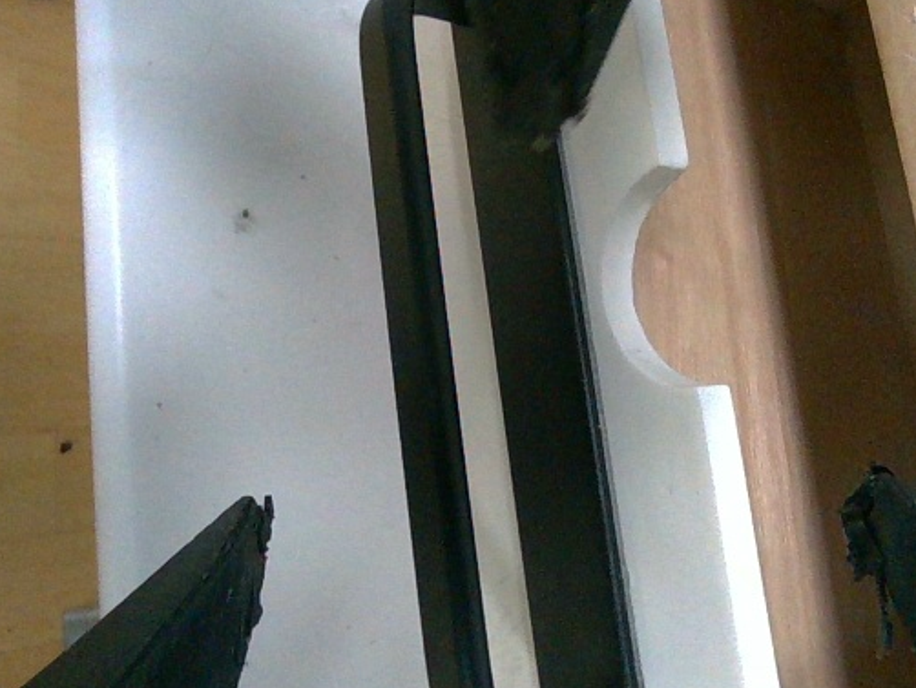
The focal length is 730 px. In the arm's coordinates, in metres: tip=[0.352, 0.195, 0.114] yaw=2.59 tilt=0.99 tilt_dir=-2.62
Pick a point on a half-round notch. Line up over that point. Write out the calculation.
Half-round notch: at (657, 281)
Where the gripper would land: (160, 533)
Error right in the image ≈ 0.103 m
Error up in the image ≈ 0.076 m
Image right, in the arm's axes = (cos(yaw), sin(yaw)) = (cos(2.59), sin(2.59)) = (-0.852, 0.524)
Image up, in the arm's axes = (-sin(yaw), cos(yaw)) = (-0.524, -0.852)
Move = error right × image right + error up × image up = 0.103 × (-0.852, 0.524) + 0.076 × (-0.524, -0.852) = (-0.128, -0.011) m
New position = tip + move = (0.352, 0.195) + (-0.128, -0.011) = (0.224, 0.184) m
Distance to move = √((-0.128)² + (-0.011)²) = 0.128 m
Lined up to begin with (within 0.02 m)? 0.128 ≥ 0.02, so no
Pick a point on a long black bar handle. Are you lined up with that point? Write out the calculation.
Long black bar handle: at (416, 385)
Where the gripper would land: (160, 533)
Error right in the image ≈ 0.004 m
Error up in the image ≈ 0.024 m
Image right, in the arm's axes = (cos(yaw), sin(yaw)) = (cos(2.59), sin(2.59)) = (-0.852, 0.524)
Image up, in the arm's axes = (-sin(yaw), cos(yaw)) = (-0.524, -0.852)
Move = error right × image right + error up × image up = 0.004 × (-0.852, 0.524) + 0.024 × (-0.524, -0.852) = (-0.016, -0.018) m
New position = tip + move = (0.352, 0.195) + (-0.016, -0.018) = (0.336, 0.177) m
Distance to move = √((-0.016)² + (-0.018)²) = 0.024 m
Lined up (within 0.02 m)? 0.024 ≥ 0.02, so no
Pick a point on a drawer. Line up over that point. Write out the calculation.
Drawer: at (258, 256)
Where the gripper would land: (160, 533)
Error right in the image ≈ 0.022 m
Error up in the image ≈ 0.109 m
Image right, in the arm's axes = (cos(yaw), sin(yaw)) = (cos(2.59), sin(2.59)) = (-0.852, 0.524)
Image up, in the arm's axes = (-sin(yaw), cos(yaw)) = (-0.524, -0.852)
Move = error right × image right + error up × image up = 0.022 × (-0.852, 0.524) + 0.109 × (-0.524, -0.852) = (-0.076, -0.081) m
New position = tip + move = (0.352, 0.195) + (-0.076, -0.081) = (0.276, 0.114) m
Distance to move = √((-0.076)² + (-0.081)²) = 0.111 m
Lined up to begin with (within 0.02 m)? 0.111 ≥ 0.02, so no
